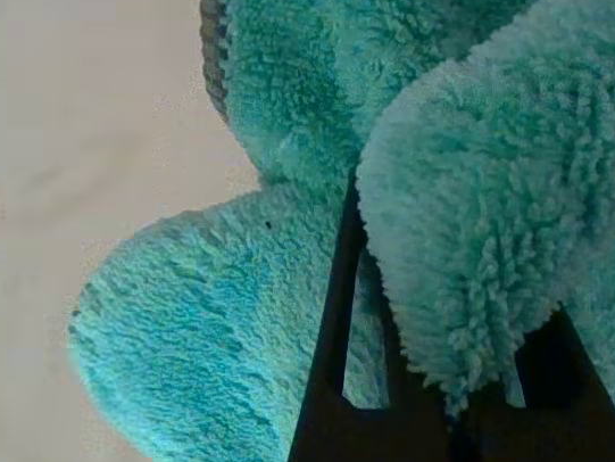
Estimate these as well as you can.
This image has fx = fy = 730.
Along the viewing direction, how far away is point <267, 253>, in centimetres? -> 12.8 centimetres.
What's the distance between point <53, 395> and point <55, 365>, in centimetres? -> 1.0 centimetres.
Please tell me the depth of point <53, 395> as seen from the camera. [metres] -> 0.271 metres.
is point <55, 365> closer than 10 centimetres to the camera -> No.
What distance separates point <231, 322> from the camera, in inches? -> 5.1 inches.
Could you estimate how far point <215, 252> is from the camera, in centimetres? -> 12.8 centimetres.
